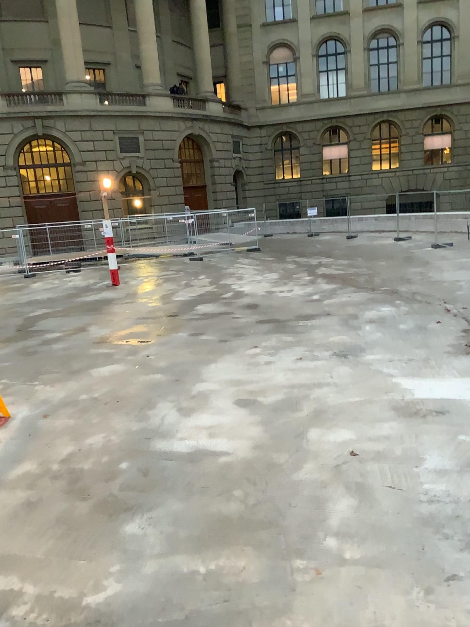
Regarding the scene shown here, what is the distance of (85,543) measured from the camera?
3.47 m

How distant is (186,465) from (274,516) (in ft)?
3.29

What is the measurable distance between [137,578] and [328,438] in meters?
2.03

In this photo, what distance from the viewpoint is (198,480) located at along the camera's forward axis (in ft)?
13.4

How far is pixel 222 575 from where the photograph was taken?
10.1ft

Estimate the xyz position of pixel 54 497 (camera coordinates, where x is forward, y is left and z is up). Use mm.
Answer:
(4031, 1397, -1478)

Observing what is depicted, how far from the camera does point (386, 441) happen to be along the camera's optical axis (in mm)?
4371

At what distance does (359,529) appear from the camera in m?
3.36

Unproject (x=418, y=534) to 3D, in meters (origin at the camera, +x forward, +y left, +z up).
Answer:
(3.27, -1.16, -1.43)

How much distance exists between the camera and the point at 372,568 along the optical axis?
9.91 feet

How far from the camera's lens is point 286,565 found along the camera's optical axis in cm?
312

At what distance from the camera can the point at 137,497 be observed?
394 cm

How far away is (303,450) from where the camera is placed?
4.35m

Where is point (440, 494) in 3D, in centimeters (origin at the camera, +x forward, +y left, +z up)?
(362, -144, -131)
